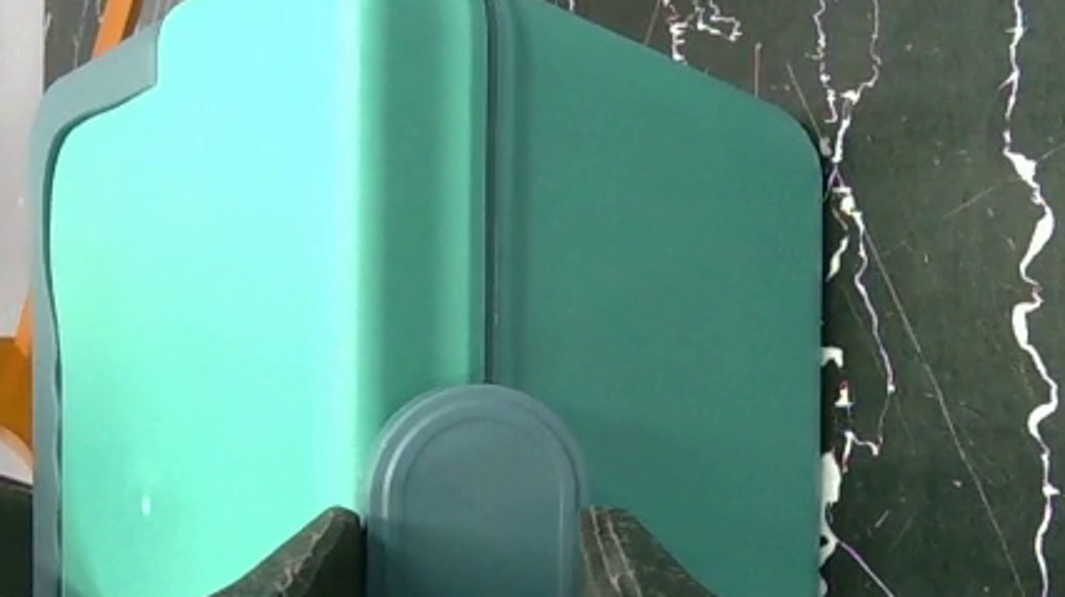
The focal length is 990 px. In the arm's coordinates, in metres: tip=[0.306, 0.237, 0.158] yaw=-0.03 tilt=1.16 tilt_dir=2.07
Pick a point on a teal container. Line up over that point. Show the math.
Teal container: at (373, 181)
Where the gripper would land: (468, 524)
Error right in the picture ≈ -0.014 m
Error up in the picture ≈ 0.055 m
Picture right, in the arm's axes = (cos(yaw), sin(yaw)) = (cos(-0.03), sin(-0.03)) = (1.000, -0.030)
Picture up, in the arm's axes = (-sin(yaw), cos(yaw)) = (0.030, 1.000)
Move = error right × picture right + error up × picture up = -0.014 × (1.000, -0.030) + 0.055 × (0.030, 1.000) = (-0.012, 0.055) m
Target = tip + move = (0.306, 0.237) + (-0.012, 0.055) = (0.294, 0.292) m
Length of the move = √((-0.012)² + 0.055²) = 0.056 m
Lined up to begin with (within 0.02 m)? 0.056 ≥ 0.02, so no
